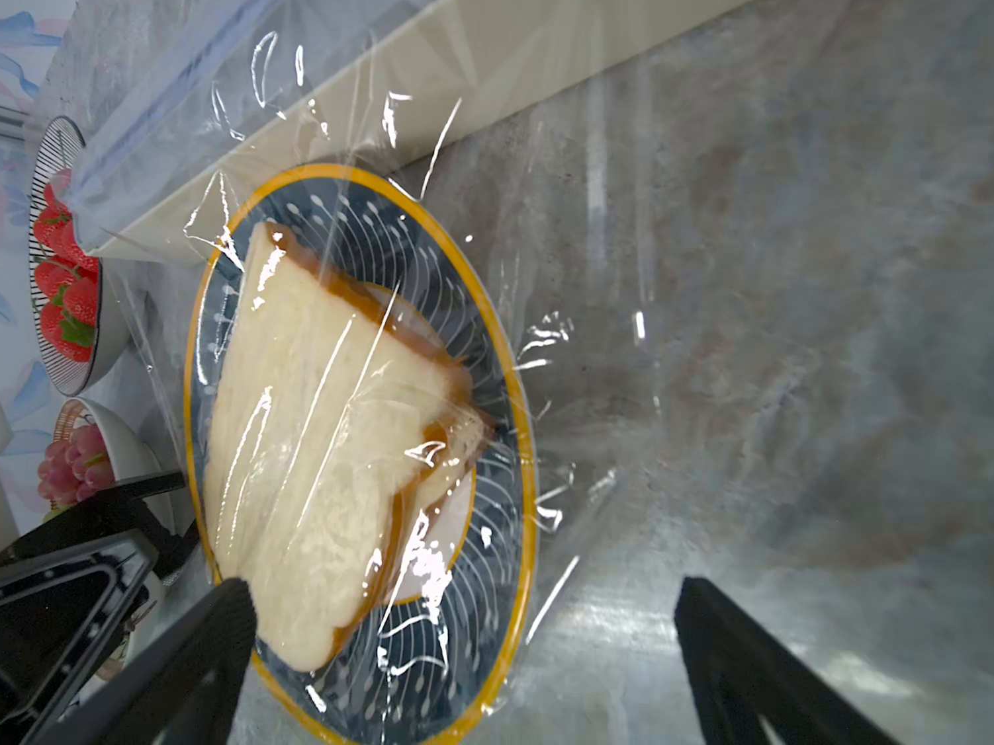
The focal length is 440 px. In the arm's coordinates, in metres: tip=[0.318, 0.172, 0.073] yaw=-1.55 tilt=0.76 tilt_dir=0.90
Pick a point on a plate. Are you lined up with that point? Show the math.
Plate: pixel (410, 683)
Spot straight below the gripper: (589, 513)
Offset right in the picture ≈ -0.058 m
Offset up in the picture ≈ -0.064 m
Picture right, in the arm's axes = (cos(yaw), sin(yaw)) = (cos(-1.55), sin(-1.55)) = (0.021, -1.000)
Picture up, in the arm's axes = (-sin(yaw), cos(yaw)) = (1.000, 0.021)
Move = offset right * picture right + offset up * picture up = -0.058 * (0.021, -1.000) + (-0.064) * (1.000, 0.021) = (-0.065, 0.057) m
New position = tip + move = (0.318, 0.172) + (-0.065, 0.057) = (0.253, 0.229) m
Distance to move = sqrt((-0.065)^2 + 0.057^2) = 0.086 m
Lined up (within 0.02 m)? 0.086 >= 0.02, so no
